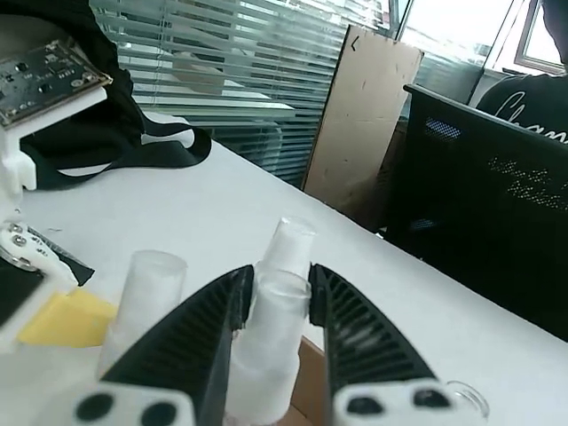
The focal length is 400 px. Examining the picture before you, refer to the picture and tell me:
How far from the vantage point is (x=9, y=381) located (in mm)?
232

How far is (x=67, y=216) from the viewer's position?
0.389 m

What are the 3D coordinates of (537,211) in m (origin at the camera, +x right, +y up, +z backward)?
(0.291, 0.002, -0.477)

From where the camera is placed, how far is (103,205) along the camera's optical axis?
1.392 feet

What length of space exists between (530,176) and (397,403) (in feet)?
1.527

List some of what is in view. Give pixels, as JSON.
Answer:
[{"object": "clear bottle", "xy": [266, 355]}]

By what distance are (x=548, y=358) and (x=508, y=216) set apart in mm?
184

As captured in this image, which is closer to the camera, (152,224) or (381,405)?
(381,405)

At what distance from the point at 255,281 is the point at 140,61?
0.855m

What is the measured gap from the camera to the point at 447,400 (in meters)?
0.076

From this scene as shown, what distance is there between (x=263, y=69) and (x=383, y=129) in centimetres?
48.3

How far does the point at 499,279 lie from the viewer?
22.06 inches

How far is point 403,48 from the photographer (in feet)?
3.951

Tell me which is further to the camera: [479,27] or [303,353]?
[479,27]

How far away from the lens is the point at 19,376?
9.33 inches

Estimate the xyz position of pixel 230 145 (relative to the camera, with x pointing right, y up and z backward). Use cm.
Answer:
(-17.4, 18.8, -111.7)

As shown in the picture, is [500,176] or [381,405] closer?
[381,405]

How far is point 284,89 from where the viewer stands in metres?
1.197
